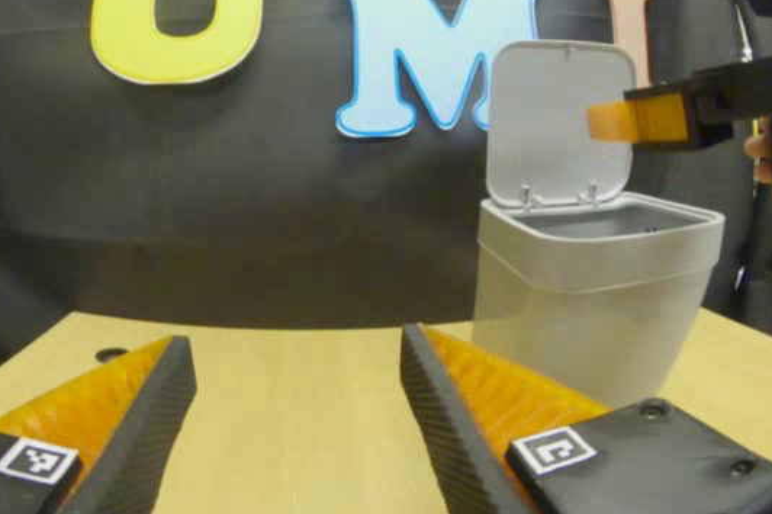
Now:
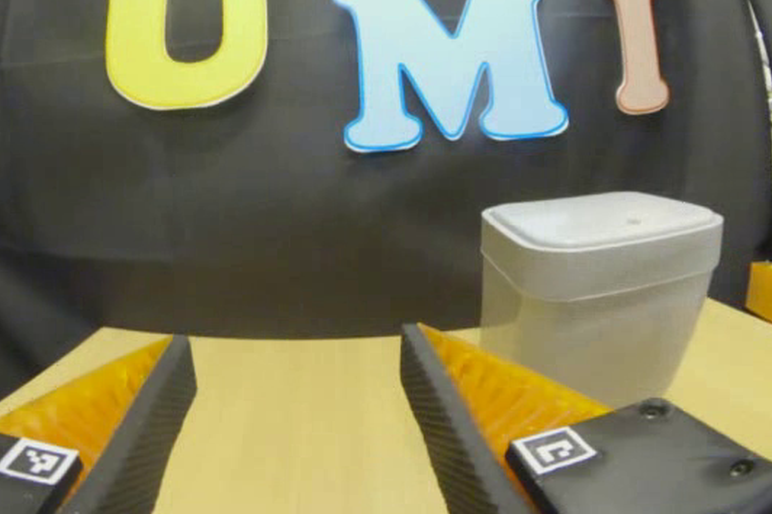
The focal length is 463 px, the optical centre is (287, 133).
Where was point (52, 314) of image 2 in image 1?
[21, 296]
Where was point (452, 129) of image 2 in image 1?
[445, 119]
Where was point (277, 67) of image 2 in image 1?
[270, 46]
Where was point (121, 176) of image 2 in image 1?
[99, 153]
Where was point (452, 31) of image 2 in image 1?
[449, 20]
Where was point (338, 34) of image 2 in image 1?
[335, 16]
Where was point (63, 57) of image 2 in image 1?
[46, 26]
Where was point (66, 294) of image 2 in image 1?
[35, 275]
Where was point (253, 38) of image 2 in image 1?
[246, 15]
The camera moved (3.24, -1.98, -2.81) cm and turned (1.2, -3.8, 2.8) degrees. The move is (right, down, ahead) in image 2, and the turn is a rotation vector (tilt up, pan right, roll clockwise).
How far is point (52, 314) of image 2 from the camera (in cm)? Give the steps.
Same point in image 1: (21, 296)
Lens distortion: too large to triangulate
Estimated depth ≈ 83.3 cm
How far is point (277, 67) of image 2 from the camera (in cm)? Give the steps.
Same point in image 1: (270, 46)
Lens distortion: too large to triangulate
Estimated depth ≈ 80.5 cm
